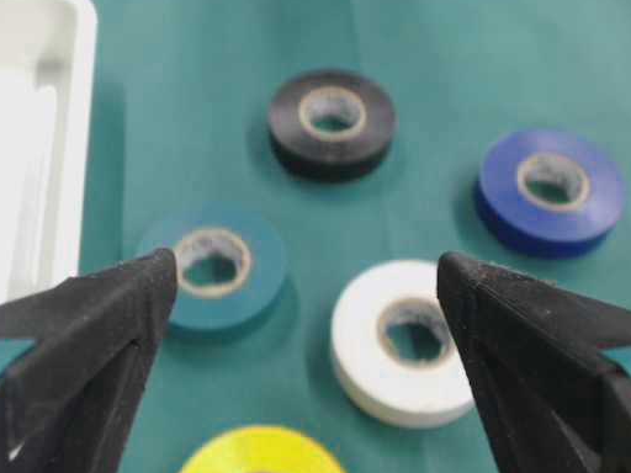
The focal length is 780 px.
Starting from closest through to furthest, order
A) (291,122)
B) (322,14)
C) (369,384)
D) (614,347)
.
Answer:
1. (614,347)
2. (369,384)
3. (291,122)
4. (322,14)

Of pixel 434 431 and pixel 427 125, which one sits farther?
pixel 427 125

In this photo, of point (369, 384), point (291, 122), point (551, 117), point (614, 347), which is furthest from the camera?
point (551, 117)

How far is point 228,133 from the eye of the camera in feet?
1.456

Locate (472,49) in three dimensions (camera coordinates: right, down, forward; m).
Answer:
(0.099, -0.118, 0.498)

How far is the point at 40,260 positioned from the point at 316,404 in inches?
6.05

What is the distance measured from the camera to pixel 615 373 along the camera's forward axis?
0.310 ft

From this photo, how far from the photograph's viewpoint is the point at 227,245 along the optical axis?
38.6cm

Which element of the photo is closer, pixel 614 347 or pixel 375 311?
pixel 614 347

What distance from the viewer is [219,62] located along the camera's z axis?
477 millimetres

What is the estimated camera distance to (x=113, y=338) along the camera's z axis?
125 mm

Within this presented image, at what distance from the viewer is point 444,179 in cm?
43.4

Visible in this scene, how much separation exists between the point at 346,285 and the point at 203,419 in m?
0.097

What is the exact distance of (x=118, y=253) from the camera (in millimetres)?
391

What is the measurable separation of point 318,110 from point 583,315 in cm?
34.5

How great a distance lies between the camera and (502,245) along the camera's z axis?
0.410 metres

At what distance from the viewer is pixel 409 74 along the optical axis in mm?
482

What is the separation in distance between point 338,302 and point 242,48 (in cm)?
20.0

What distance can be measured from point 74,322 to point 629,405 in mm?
75

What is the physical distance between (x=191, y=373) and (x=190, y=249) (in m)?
0.064

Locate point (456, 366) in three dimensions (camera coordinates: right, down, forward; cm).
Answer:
(6.2, 5.7, 34.6)

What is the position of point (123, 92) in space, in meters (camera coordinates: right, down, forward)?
(-0.112, -0.084, 0.457)

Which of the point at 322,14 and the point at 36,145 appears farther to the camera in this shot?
the point at 322,14
